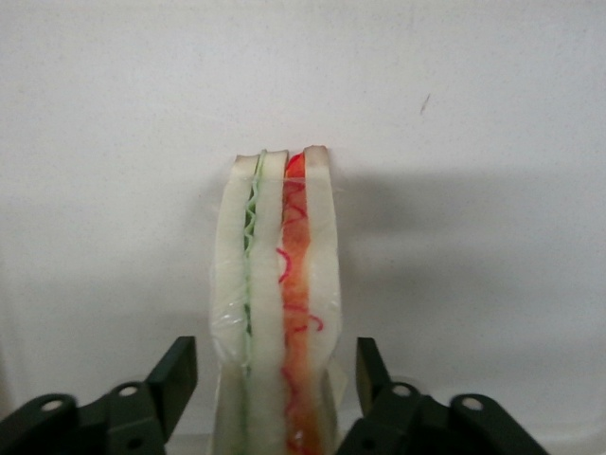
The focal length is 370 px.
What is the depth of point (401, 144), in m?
0.184
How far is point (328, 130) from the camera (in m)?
0.181
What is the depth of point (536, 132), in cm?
18.3
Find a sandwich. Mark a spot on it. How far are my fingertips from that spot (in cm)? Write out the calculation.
Where the fingertips would meet: at (278, 350), depth ≈ 16.3 cm
Sandwich: at (278, 304), depth ≈ 12.1 cm
Forward = object depth - fingertip depth = 12.1 - 16.3 = -4.2 cm
Right of the fingertips ≈ 0.3 cm
Down from the fingertips ≈ -2.9 cm
Straight-line distance = sqrt(forward^2 + right^2 + down^2) = sqrt((-4.2)^2 + 0.3^2 + (-2.9)^2) = 5.1 cm
